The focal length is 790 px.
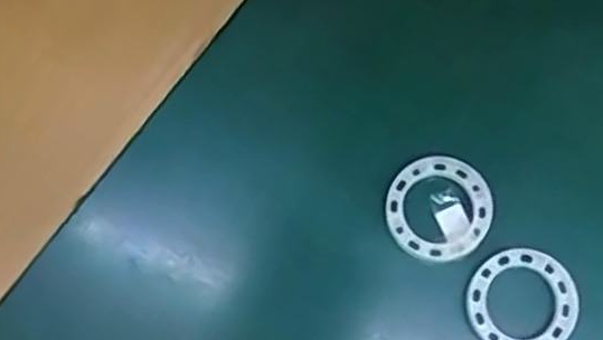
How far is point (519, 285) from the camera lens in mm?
281

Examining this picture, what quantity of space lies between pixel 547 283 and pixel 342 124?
181mm

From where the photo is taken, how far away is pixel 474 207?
275 millimetres

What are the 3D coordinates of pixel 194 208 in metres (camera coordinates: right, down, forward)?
(-0.069, 0.025, 0.506)

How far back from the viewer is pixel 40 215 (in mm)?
281

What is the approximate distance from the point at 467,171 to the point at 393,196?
0.028 meters

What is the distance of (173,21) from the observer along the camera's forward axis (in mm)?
294

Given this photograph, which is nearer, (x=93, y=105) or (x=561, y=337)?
(x=561, y=337)

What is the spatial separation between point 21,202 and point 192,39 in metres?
0.086

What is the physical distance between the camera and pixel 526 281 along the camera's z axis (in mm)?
279

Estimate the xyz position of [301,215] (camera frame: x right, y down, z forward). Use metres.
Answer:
(0.000, 0.029, 0.507)

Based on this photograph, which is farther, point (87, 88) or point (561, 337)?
point (87, 88)

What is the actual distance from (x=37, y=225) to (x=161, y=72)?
0.232 ft

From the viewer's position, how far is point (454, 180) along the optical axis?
0.278m

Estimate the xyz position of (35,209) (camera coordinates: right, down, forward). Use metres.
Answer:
(-0.094, 0.014, 0.282)

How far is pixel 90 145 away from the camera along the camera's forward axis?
0.289 m

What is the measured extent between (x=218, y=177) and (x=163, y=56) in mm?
202

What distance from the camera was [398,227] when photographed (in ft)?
0.897

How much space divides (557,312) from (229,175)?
0.262 metres

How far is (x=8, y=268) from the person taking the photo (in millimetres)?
276
